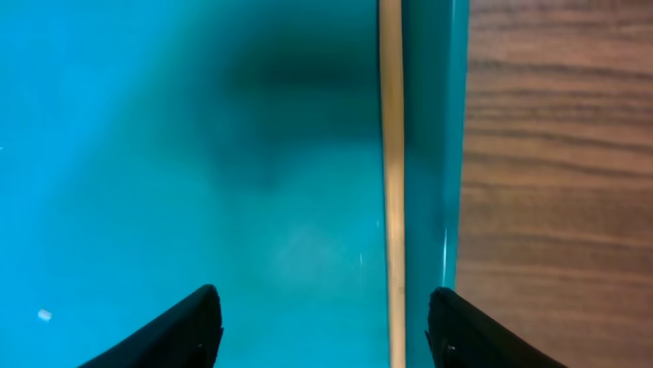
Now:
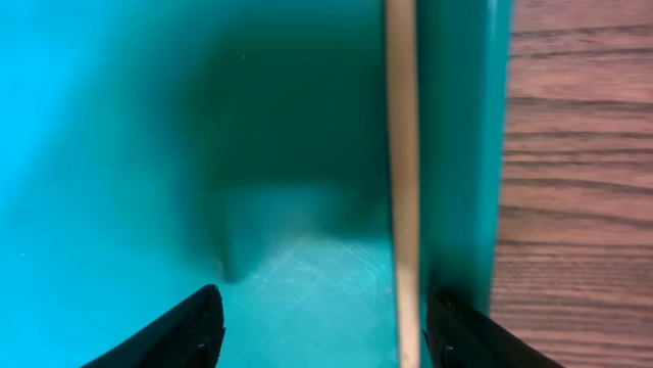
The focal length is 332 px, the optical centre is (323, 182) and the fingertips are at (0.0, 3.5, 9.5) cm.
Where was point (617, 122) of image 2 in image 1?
[567, 83]
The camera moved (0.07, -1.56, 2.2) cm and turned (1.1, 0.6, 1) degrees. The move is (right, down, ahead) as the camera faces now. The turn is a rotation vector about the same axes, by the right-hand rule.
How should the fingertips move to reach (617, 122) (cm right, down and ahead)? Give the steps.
Same point in image 1: (567, 83)
Lens distortion: small
With the camera's turn undone = (567, 83) rotated by (-1.1, -0.6, -1) degrees = (559, 86)
Shift in x = 559 - 617 = -58 px
Pixels from centre = 559 - 323 = 236 px
Depth = (focal length * move right - pixels from centre * move ahead) / shift = (332 * 0.07 - 236 * 2.2) / (-58) = (23.24 - 519.2) / (-58) = -495.96 / (-58) = 8.6 cm
Right of the camera = (x - centre x) * depth / focal length = (617 - 323) * 8.6 / 332 = 7.6 cm
Down from the camera = (y - centre y) * depth / focal length = (122 - 182) * 8.6 / 332 = -1.6 cm
Offset = (right, down, depth) - fingertips = (7.6, -1.6, 8.6) - (0.0, 3.5, 9.5) = (7.6, -5.1, -0.9) cm
Is that point where the fingertips would close? no
